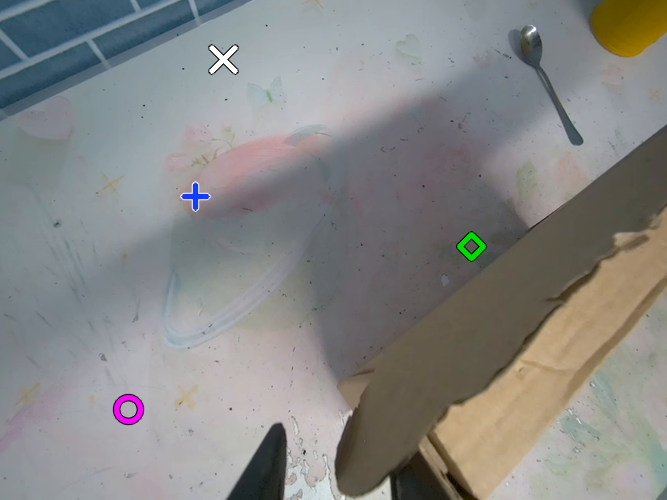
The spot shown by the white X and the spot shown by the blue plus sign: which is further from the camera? The spot shown by the white X.
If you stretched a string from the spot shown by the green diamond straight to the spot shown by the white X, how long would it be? About 14.2 inches.
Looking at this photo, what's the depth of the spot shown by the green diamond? About 12.9 inches.
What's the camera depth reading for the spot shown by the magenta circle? About 9.9 inches.
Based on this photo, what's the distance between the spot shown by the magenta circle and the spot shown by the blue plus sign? About 8.0 inches.
